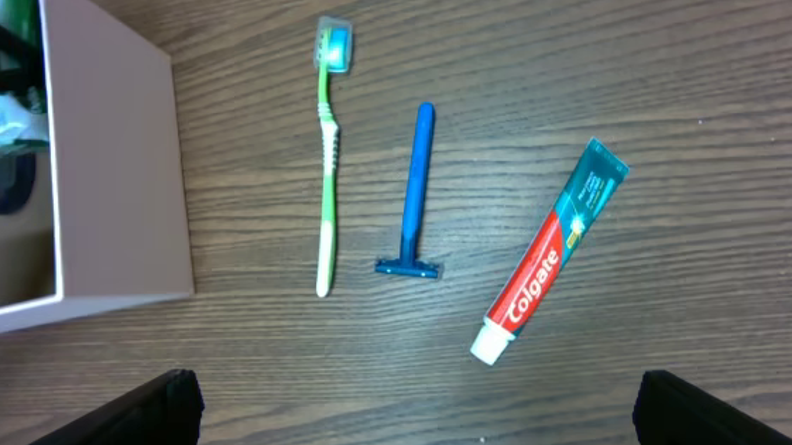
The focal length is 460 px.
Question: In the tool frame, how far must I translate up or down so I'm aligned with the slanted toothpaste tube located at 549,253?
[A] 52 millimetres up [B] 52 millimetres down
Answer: B

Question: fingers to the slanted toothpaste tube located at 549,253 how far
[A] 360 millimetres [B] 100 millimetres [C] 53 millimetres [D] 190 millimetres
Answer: D

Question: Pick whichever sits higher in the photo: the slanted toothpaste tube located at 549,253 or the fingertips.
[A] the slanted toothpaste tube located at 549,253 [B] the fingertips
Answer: A

